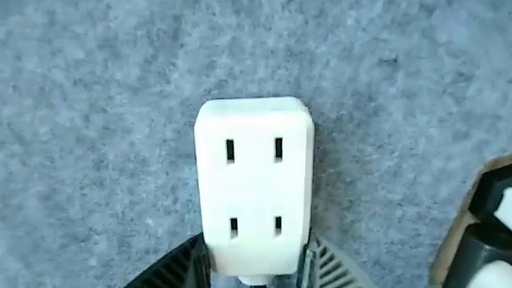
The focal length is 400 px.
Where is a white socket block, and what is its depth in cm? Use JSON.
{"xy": [254, 142], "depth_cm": 10.7}
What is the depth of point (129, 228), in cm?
13.7
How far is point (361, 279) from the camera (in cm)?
10.5
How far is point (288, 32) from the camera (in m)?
0.111
